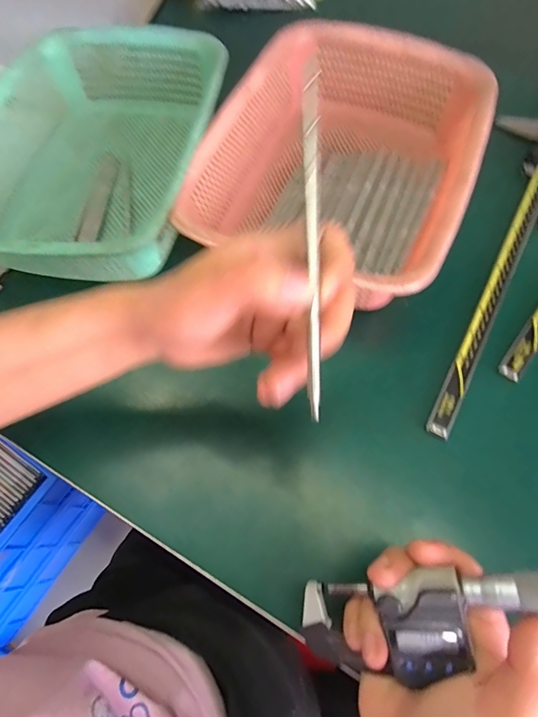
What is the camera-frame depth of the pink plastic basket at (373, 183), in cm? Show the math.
Opposite edges: (462, 53), (357, 308)
Actual size parallel to the image plane ~ 26.7 cm
Apparent size = sqrt((462 - 357)**2 + (308 - 53)**2) = 276 px
Focal length ~ 390 px
Depth = focal length * actual size / apparent size = 390 * 26.7 / 276 = 37.7 cm
